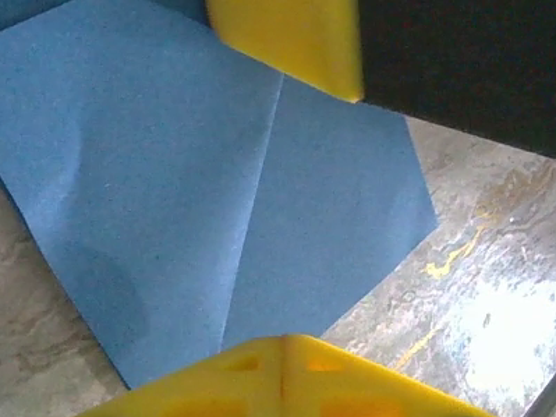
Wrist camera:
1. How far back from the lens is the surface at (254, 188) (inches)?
4.8 inches
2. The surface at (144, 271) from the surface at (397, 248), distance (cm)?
7.4 centimeters
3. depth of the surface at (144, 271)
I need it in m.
0.109 meters
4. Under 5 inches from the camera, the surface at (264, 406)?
Yep
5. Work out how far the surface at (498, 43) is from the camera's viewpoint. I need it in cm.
6.9 centimeters
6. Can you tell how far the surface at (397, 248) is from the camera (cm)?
15.3 centimeters
